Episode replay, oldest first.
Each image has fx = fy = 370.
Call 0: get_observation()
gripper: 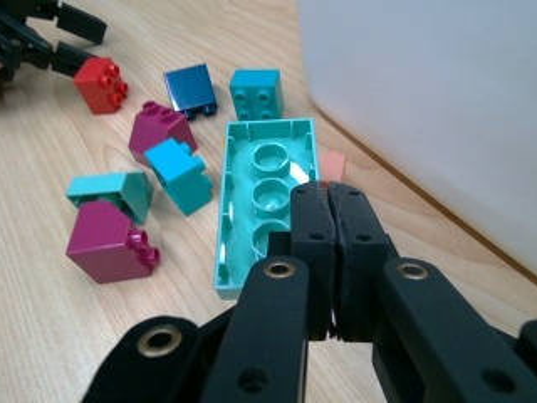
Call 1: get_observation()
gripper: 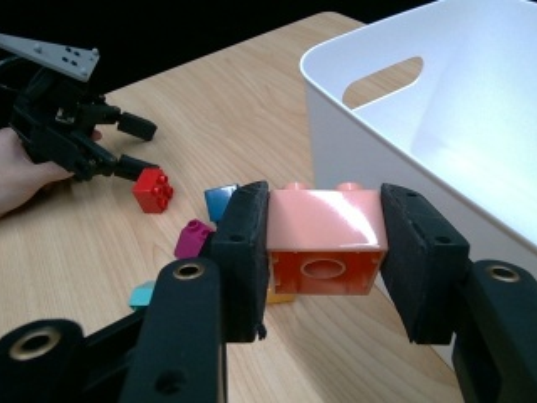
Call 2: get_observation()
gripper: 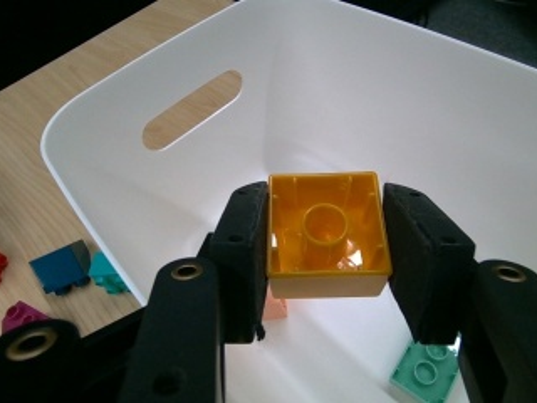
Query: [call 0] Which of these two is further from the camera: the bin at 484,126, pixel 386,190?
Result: pixel 386,190
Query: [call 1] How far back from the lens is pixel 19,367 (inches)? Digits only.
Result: 2.1
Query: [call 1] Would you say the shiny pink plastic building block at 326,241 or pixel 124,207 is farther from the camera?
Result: pixel 124,207
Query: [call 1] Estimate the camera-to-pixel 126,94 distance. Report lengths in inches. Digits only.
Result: 21.5
